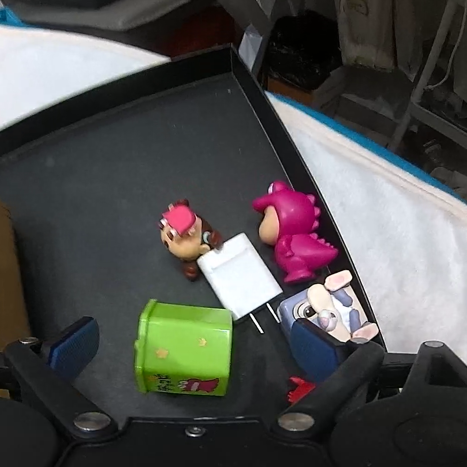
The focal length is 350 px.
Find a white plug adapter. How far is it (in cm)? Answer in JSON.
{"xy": [241, 278], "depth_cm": 21.0}
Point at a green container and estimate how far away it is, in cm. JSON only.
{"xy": [183, 357], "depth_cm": 16.9}
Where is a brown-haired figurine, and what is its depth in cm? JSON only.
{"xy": [183, 241], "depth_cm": 21.3}
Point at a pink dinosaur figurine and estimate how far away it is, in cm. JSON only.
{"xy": [295, 234], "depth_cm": 20.9}
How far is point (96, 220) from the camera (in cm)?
26.1
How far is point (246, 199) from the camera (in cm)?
25.0
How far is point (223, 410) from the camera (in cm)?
19.6
